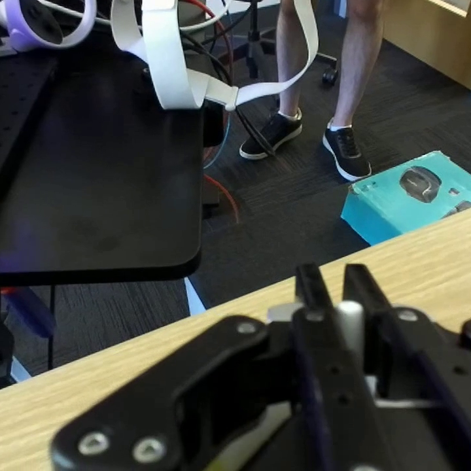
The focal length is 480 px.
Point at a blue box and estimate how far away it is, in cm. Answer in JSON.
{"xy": [419, 191], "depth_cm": 63.1}
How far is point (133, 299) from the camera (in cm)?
122.8
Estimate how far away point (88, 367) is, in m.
0.277
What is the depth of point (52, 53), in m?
0.517
